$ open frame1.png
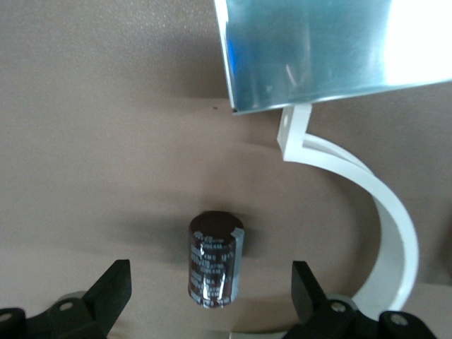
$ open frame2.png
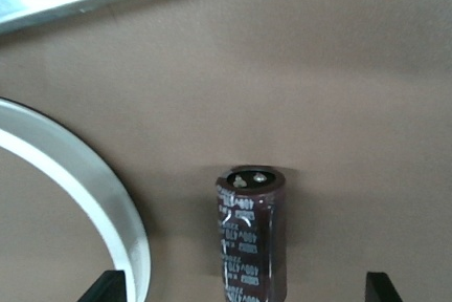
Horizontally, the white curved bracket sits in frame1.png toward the right.
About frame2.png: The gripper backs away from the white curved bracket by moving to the right.
